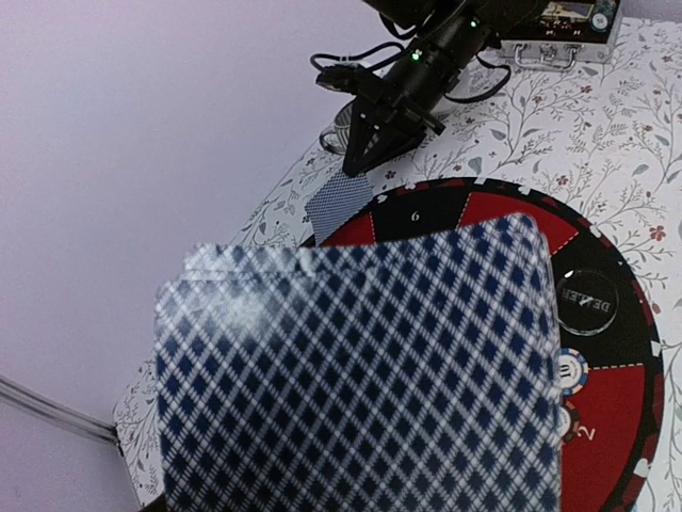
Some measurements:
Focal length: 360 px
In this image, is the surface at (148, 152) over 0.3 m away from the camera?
Yes
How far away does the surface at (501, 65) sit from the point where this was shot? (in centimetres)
51.0
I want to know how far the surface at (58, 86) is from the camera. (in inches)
14.9
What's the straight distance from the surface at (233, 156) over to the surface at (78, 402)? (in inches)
21.1
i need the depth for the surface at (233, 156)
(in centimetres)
59.1
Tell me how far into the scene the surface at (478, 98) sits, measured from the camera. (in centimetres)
49.0
